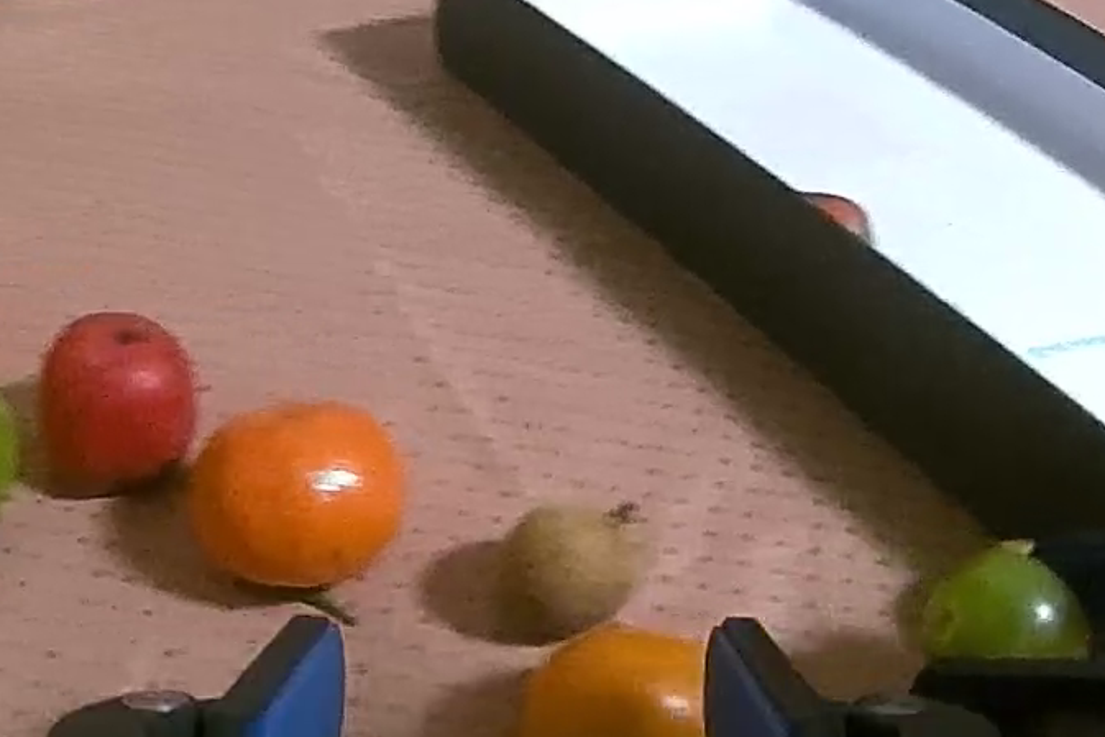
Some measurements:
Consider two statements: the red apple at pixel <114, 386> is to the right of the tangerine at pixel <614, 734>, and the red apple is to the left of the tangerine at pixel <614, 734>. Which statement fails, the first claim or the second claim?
the first claim

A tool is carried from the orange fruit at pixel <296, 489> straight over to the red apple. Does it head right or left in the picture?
left

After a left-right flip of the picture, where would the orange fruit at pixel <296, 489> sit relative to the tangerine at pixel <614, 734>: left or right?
right

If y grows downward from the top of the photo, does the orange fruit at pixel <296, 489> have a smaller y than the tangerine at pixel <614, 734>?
yes

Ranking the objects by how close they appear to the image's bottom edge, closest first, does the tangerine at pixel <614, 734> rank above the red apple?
yes

